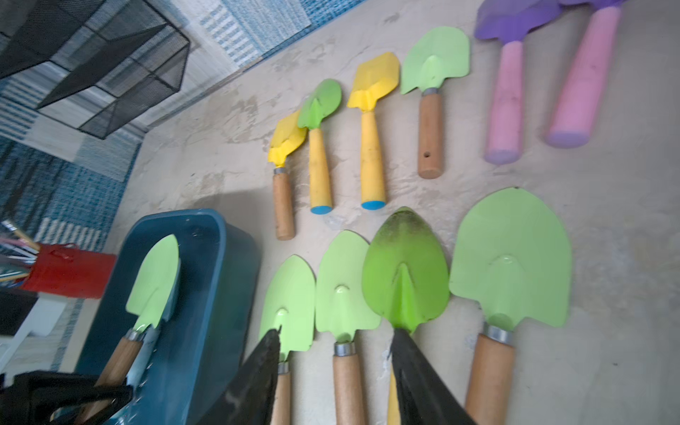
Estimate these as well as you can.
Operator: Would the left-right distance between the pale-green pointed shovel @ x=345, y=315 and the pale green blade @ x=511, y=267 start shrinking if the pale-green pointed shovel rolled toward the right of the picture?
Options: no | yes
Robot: yes
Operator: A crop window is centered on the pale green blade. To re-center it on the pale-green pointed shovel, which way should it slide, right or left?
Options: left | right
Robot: left
